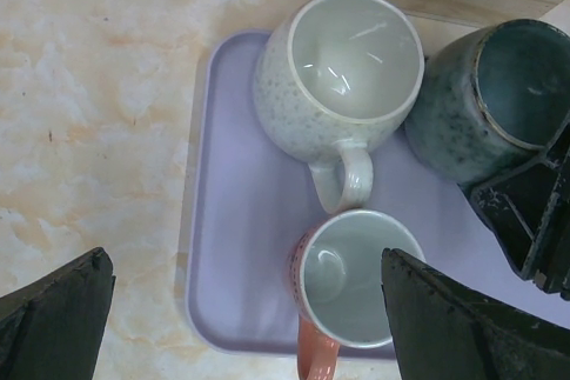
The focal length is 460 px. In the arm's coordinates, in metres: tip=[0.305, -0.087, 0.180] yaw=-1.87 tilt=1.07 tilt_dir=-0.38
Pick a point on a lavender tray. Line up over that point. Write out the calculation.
Lavender tray: at (239, 238)
Where the gripper would land: (215, 276)
Offset right in the image: about 0.015 m
Offset up in the image: about 0.026 m
Image right, in the arm's axes = (cos(yaw), sin(yaw)) = (cos(-1.87), sin(-1.87)) = (-0.295, -0.956)
Image up, in the arm's axes = (-sin(yaw), cos(yaw)) = (0.956, -0.295)
Move = offset right * image right + offset up * image up = 0.015 * (-0.295, -0.956) + 0.026 * (0.956, -0.295) = (0.020, -0.022) m
New position = tip + move = (0.305, -0.087) + (0.020, -0.022) = (0.325, -0.109) m
Length of the move = sqrt(0.020^2 + (-0.022)^2) = 0.030 m
Already lined up (within 0.02 m)? 0.030 >= 0.02, so no
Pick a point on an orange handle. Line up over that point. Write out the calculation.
Orange handle: at (317, 359)
Where the gripper would land: (215, 276)
Offset right in the image: about 0.049 m
Offset up in the image: about -0.044 m
Image right, in the arm's axes = (cos(yaw), sin(yaw)) = (cos(-1.87), sin(-1.87)) = (-0.295, -0.956)
Image up, in the arm's axes = (-sin(yaw), cos(yaw)) = (0.956, -0.295)
Move = offset right * image right + offset up * image up = 0.049 * (-0.295, -0.956) + (-0.044) * (0.956, -0.295) = (-0.057, -0.034) m
New position = tip + move = (0.305, -0.087) + (-0.057, -0.034) = (0.248, -0.121) m
Length of the move = sqrt((-0.057)^2 + (-0.034)^2) = 0.066 m
Already lined up (within 0.02 m)? 0.066 >= 0.02, so no
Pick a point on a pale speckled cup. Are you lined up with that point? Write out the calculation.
Pale speckled cup: at (339, 65)
Where the gripper would land: (215, 276)
Offset right in the image: about 0.081 m
Offset up in the image: about 0.144 m
Image right, in the arm's axes = (cos(yaw), sin(yaw)) = (cos(-1.87), sin(-1.87)) = (-0.295, -0.956)
Image up, in the arm's axes = (-sin(yaw), cos(yaw)) = (0.956, -0.295)
Move = offset right * image right + offset up * image up = 0.081 * (-0.295, -0.956) + 0.144 * (0.956, -0.295) = (0.114, -0.120) m
New position = tip + move = (0.305, -0.087) + (0.114, -0.120) = (0.419, -0.207) m
Length of the move = sqrt(0.114^2 + (-0.120)^2) = 0.166 m
Lined up (within 0.02 m)? 0.166 >= 0.02, so no
